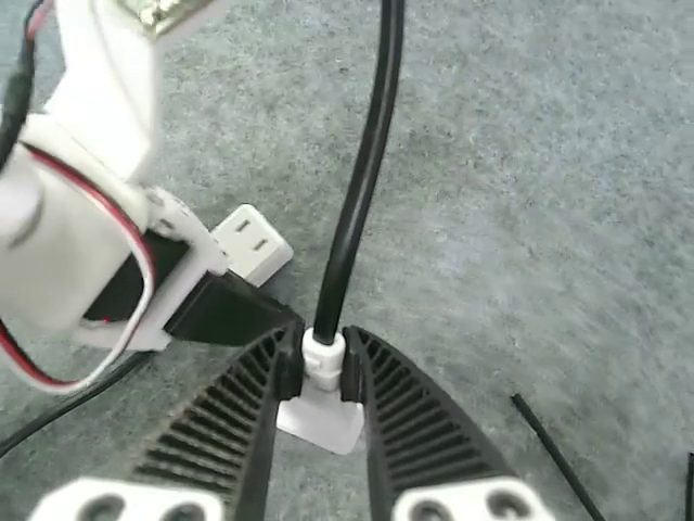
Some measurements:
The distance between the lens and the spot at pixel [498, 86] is 11.5 inches.
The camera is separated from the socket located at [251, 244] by 9.3 inches.
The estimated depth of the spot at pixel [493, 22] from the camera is 12.1 inches.
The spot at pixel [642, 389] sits 9.2 inches from the camera.
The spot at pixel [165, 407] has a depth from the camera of 8.8 inches.
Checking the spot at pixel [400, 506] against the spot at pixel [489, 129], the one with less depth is the spot at pixel [400, 506].
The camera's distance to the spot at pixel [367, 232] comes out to 10.4 inches.
